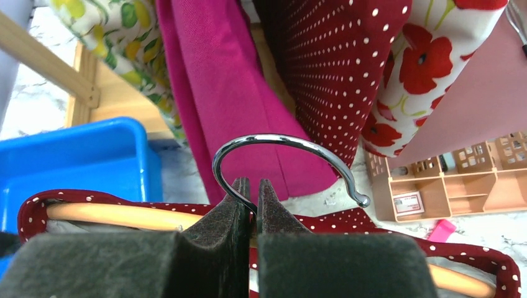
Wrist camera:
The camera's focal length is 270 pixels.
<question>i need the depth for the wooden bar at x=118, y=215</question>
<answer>6 in</answer>
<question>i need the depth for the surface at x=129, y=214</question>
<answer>6 in</answer>
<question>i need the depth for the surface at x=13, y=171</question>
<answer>21 in</answer>
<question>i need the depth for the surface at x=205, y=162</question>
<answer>10 in</answer>
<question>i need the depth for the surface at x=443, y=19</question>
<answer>7 in</answer>
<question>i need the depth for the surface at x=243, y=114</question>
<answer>8 in</answer>
